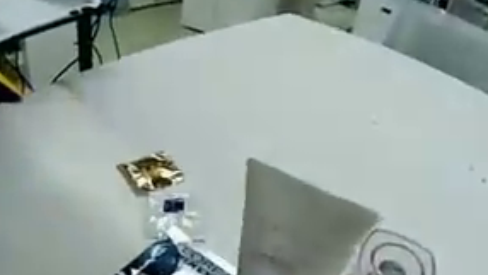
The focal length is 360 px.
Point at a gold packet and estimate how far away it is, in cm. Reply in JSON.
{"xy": [152, 173], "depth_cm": 42.2}
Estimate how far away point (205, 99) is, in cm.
57.8
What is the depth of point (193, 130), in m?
0.51
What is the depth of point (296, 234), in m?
0.15
